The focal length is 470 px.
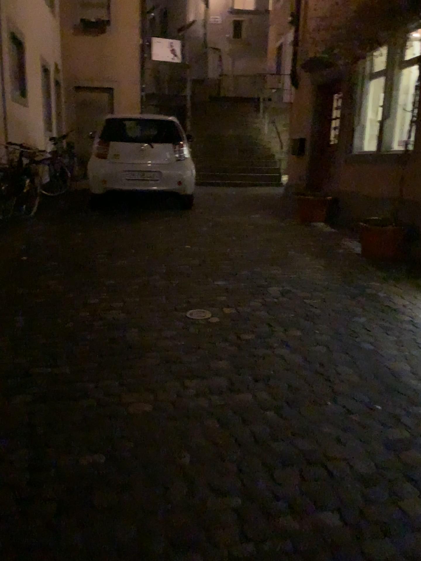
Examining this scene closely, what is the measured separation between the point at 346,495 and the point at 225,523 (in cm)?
48

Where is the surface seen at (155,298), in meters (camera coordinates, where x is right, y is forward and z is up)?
(-0.43, 3.72, -0.19)

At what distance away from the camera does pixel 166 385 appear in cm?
249

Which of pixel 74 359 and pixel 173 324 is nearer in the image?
pixel 74 359

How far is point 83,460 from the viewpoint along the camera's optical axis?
1.93 m

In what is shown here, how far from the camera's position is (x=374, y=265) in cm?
466

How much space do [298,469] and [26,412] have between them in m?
1.29

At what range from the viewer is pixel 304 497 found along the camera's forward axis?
175 cm

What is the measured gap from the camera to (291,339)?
9.90ft

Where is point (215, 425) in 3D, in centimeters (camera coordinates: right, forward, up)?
(2, 216, -70)

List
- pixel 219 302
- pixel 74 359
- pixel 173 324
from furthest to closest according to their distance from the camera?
pixel 219 302 → pixel 173 324 → pixel 74 359

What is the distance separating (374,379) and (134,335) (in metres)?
1.51

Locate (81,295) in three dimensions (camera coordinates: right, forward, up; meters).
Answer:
(-1.04, 3.75, -0.17)

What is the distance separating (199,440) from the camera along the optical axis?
206 centimetres

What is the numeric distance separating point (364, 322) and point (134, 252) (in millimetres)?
2580

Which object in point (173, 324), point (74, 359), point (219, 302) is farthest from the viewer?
point (219, 302)

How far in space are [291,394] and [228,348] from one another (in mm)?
609

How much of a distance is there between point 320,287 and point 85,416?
2.41 m

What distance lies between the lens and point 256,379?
8.38ft

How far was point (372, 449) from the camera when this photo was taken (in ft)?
6.55

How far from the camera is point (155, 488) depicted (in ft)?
5.86

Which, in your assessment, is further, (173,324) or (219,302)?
(219,302)
